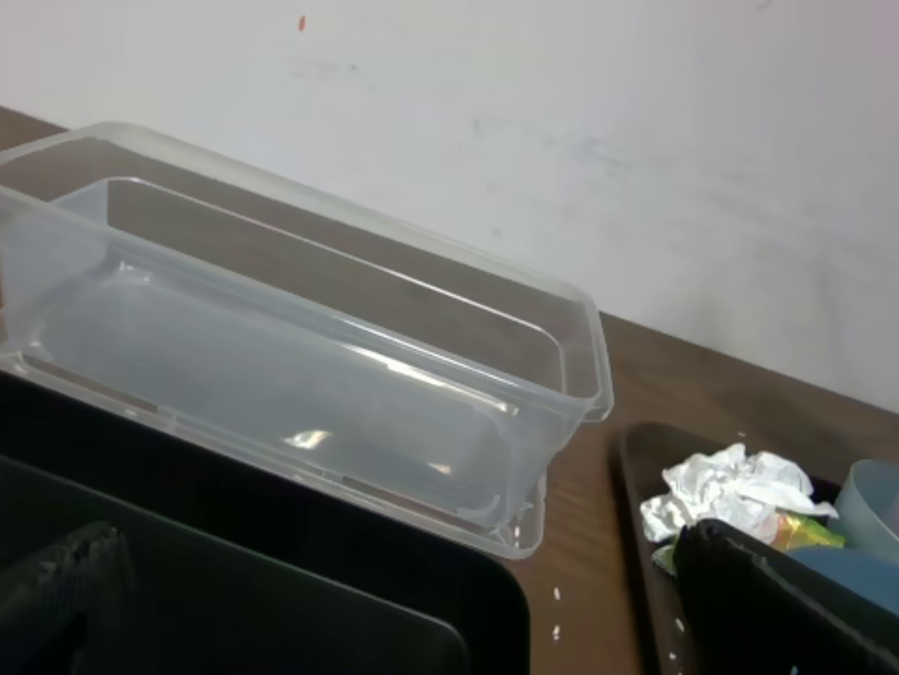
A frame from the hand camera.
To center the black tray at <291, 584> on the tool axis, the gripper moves 48 mm to the left and 144 mm down.
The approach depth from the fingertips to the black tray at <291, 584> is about 123 mm.
